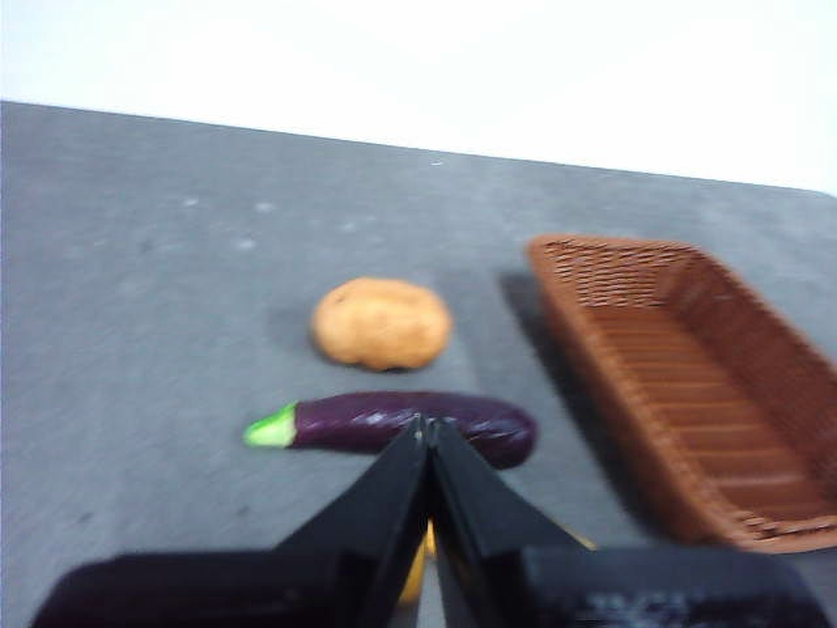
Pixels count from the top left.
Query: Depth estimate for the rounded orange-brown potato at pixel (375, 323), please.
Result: approx. 15.3 inches
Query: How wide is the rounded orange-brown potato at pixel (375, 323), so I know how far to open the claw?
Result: approx. 2.4 inches
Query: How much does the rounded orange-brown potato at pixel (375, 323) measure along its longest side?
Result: approx. 3.7 inches
